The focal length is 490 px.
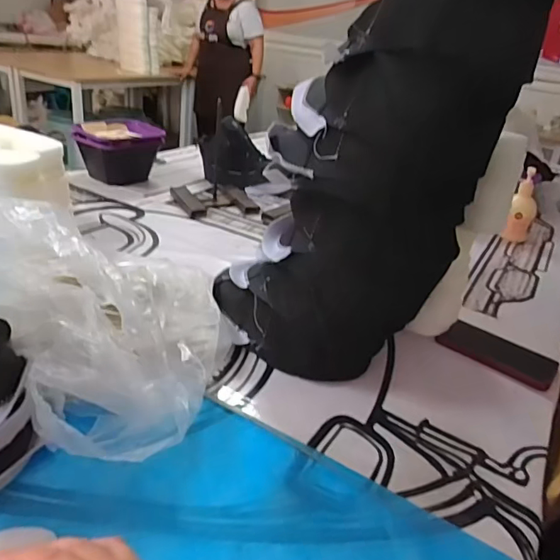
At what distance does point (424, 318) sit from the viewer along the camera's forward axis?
0.74m

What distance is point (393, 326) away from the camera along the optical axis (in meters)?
0.64

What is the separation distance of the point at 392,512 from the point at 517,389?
0.29 m

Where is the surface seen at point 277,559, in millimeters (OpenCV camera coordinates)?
(-2, 239, 441)

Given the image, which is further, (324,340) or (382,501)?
(324,340)

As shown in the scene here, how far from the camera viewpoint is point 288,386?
642mm

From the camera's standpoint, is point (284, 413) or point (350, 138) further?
point (284, 413)

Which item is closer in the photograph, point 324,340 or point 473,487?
point 473,487

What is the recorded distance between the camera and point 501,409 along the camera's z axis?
0.63 meters

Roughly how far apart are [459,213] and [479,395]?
0.831 feet

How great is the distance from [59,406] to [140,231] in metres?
0.51

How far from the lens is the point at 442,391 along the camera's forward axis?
64.9 centimetres

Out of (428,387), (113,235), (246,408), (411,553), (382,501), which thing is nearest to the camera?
(411,553)

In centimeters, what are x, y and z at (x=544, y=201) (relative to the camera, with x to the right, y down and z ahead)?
(72.3, -21.6, 130.9)

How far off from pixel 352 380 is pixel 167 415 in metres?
0.26

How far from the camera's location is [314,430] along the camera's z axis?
580 millimetres

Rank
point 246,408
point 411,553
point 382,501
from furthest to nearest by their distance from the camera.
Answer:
1. point 246,408
2. point 382,501
3. point 411,553

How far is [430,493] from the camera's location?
521 millimetres

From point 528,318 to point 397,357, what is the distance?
295 millimetres

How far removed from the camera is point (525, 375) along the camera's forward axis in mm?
700

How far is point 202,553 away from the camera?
439 mm

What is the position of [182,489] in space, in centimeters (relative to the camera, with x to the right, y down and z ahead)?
(-9.3, 20.2, 49.5)

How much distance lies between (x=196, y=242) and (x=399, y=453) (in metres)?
0.59
